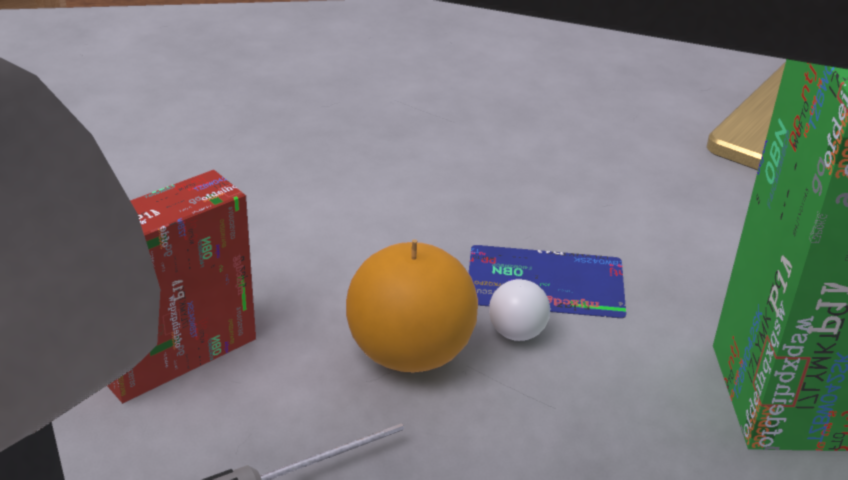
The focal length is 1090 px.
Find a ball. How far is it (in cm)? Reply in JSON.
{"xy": [519, 310], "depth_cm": 54.1}
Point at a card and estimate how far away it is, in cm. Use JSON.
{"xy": [556, 276], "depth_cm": 60.5}
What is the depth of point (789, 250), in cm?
45.8
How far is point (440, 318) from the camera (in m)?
0.504
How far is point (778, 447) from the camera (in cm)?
50.3
